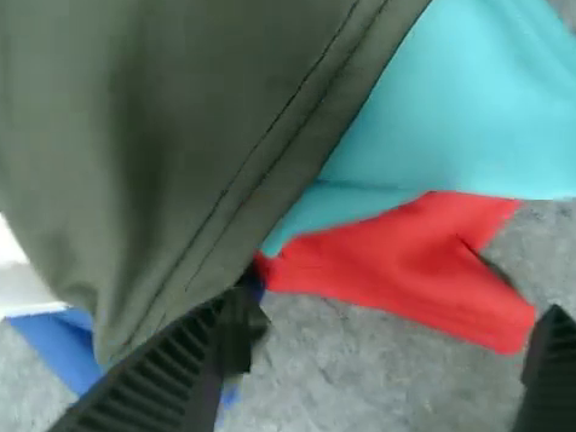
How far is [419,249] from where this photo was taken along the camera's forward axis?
192mm

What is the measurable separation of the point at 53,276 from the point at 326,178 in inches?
3.71

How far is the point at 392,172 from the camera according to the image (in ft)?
0.58

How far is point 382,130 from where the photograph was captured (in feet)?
0.57

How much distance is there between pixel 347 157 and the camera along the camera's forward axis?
0.579 feet

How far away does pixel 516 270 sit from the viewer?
207 millimetres

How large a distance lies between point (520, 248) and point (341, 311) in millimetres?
69

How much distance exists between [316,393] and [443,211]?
0.285 ft

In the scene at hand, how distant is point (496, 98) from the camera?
167 mm

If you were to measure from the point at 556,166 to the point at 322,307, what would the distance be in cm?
9.2

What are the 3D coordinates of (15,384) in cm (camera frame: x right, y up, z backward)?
(-11.7, -7.2, -23.5)

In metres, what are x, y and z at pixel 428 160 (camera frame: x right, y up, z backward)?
(0.044, 0.017, -0.173)

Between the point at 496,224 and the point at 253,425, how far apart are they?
0.401ft

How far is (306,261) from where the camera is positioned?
197 millimetres

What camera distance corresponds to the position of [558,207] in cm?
19.9

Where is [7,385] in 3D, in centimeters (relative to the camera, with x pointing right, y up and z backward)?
(-12.0, -7.3, -23.6)

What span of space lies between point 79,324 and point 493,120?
0.531 feet

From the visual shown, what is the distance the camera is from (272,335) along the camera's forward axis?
21.3 cm
